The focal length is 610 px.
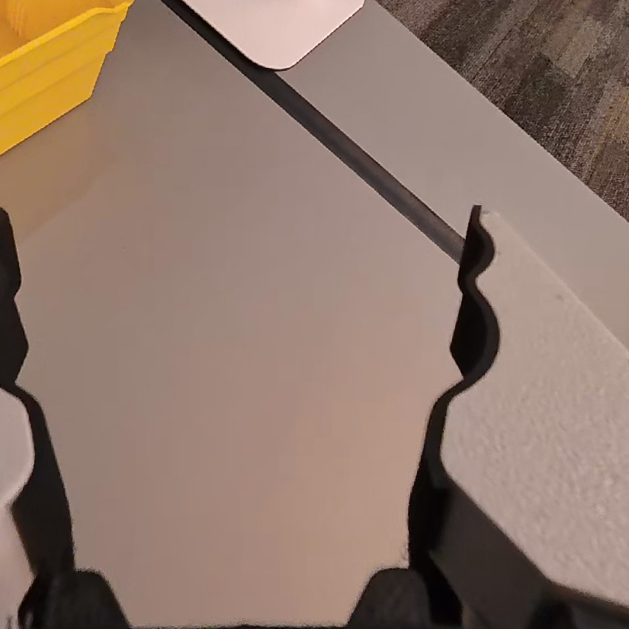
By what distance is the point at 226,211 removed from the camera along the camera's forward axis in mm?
402

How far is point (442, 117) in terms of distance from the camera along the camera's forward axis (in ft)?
1.736

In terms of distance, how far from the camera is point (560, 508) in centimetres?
7.4

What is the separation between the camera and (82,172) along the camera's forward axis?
364 millimetres

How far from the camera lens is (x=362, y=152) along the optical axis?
0.476m

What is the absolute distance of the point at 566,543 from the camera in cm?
7.0

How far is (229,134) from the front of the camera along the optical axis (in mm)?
425

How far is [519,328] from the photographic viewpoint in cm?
9.7

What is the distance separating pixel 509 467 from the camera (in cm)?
7.7
